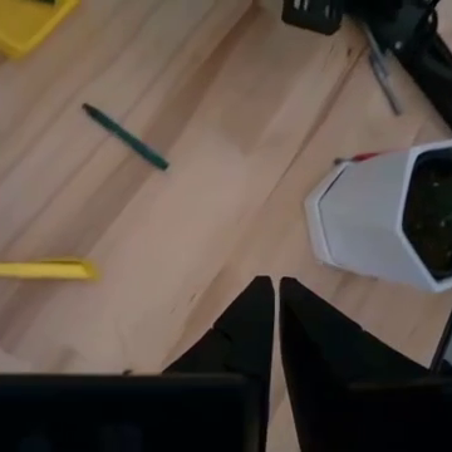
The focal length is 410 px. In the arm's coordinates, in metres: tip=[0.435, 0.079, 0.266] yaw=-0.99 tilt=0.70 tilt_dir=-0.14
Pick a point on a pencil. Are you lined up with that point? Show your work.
Pencil: at (101, 118)
Going straight down, the gripper lands at: (102, 296)
Gap right in the picture: about -0.012 m
Gap up in the picture: about 0.153 m
Picture right, in the arm's axes = (cos(yaw), sin(yaw)) = (cos(-0.99), sin(-0.99)) = (0.549, -0.836)
Picture up, in the arm's axes = (-sin(yaw), cos(yaw)) = (0.836, 0.549)
Move = gap right * picture right + gap up * picture up = -0.012 * (0.549, -0.836) + 0.153 * (0.836, 0.549) = (0.121, 0.094) m
Target = tip + move = (0.435, 0.079) + (0.121, 0.094) = (0.556, 0.173) m
Distance to move = sqrt(0.121^2 + 0.094^2) = 0.153 m
Lined up (within 0.02 m)? 0.153 >= 0.02, so no
